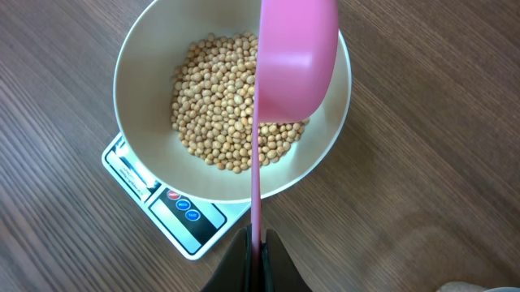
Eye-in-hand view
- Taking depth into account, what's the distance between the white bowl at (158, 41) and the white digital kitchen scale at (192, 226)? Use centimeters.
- Approximately 17.3 centimeters.
